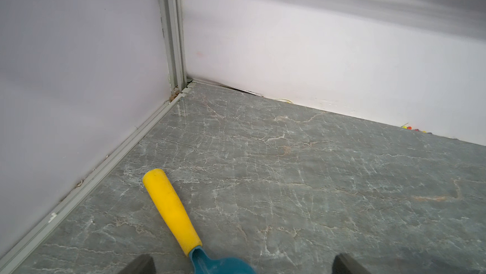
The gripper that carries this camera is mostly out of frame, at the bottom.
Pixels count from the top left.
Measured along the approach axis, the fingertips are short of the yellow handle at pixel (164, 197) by 98 mm.
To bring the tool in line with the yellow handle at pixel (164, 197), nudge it left.
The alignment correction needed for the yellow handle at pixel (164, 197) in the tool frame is 81 mm to the left and 38 mm down.
